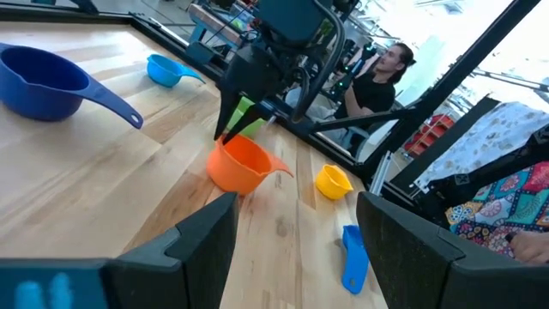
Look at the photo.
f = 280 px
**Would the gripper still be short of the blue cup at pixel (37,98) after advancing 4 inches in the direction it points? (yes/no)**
Yes

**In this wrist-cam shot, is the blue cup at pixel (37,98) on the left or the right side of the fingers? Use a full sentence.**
Relative to the end effector, the blue cup at pixel (37,98) falls on the left.

